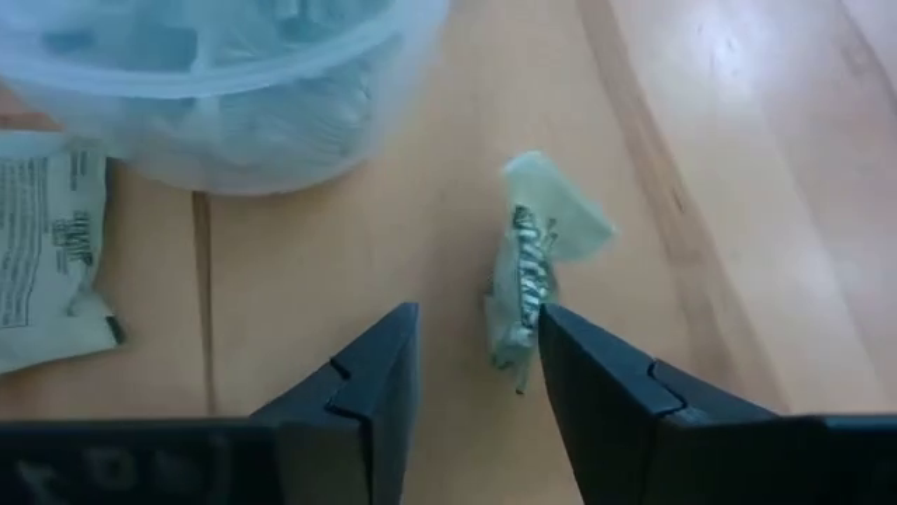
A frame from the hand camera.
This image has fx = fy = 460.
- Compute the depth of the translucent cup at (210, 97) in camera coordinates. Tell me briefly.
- Somewhere near 56 millimeters.
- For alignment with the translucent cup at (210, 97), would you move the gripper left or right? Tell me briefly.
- Left!
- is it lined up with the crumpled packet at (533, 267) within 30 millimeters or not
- Yes
